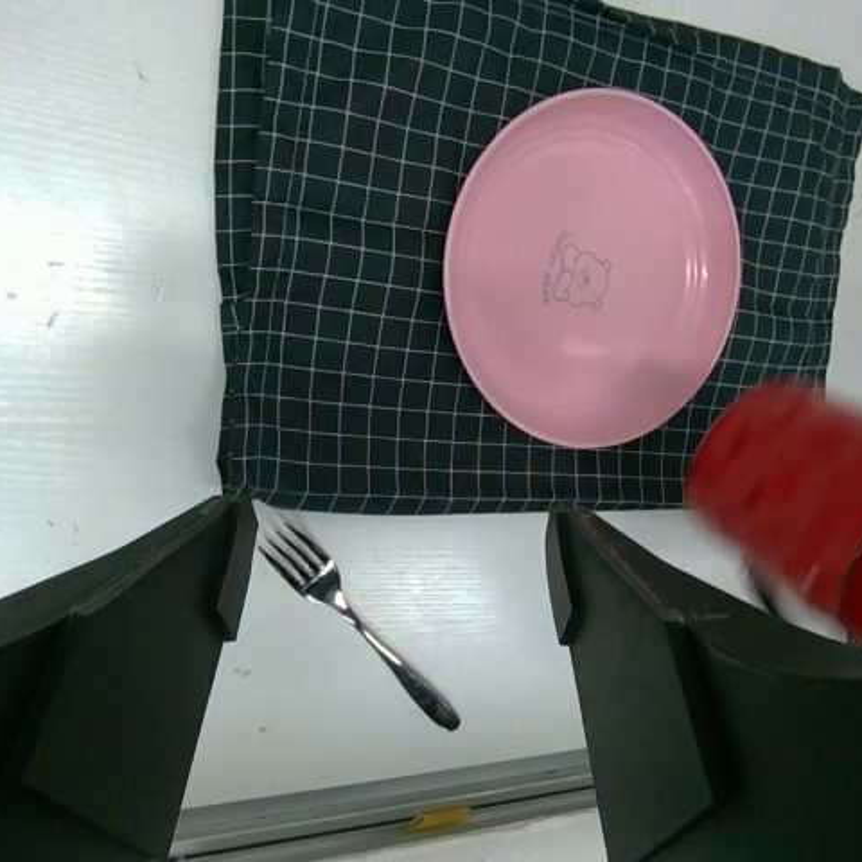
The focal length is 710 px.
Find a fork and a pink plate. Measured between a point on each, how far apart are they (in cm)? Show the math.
Fork: pixel (290, 548), depth ≈ 39.3 cm
Pink plate: pixel (593, 250), depth ≈ 42.0 cm
Difference in the image plane ≈ 24.7 cm
Depth difference = 42.0 - 39.3 = 2.7 cm
Total distance = sqrt(difference in the image plane^2 + depth difference^2) = sqrt(24.7^2 + 2.7^2) = 24.8 cm
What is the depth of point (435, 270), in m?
0.383
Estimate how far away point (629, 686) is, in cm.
9.8
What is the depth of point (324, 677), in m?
0.417
